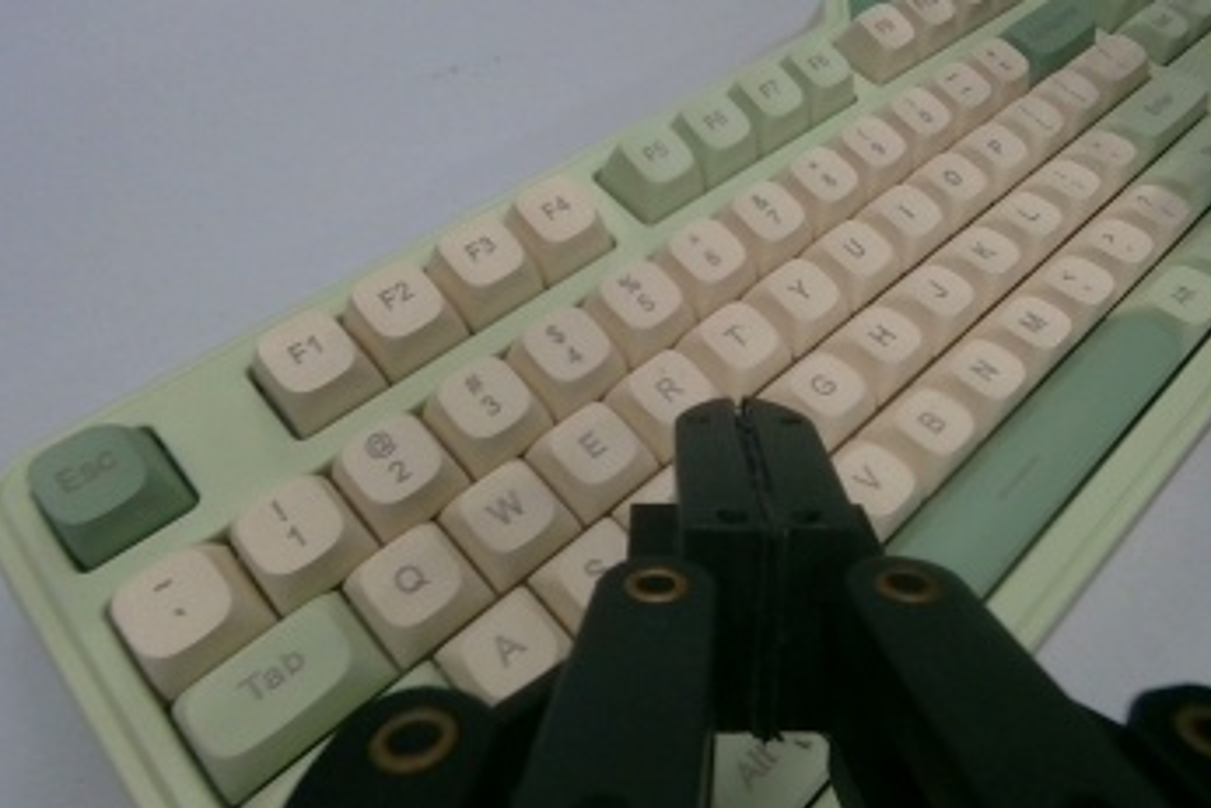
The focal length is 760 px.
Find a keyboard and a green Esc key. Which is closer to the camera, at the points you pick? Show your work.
Keyboard: at (960, 236), depth ≈ 17.6 cm
Green Esc key: at (110, 487), depth ≈ 11.9 cm
Depths: 11.9 < 17.6
Answer: green Esc key
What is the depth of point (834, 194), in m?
0.17
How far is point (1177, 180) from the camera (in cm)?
18.9
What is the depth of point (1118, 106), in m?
0.21
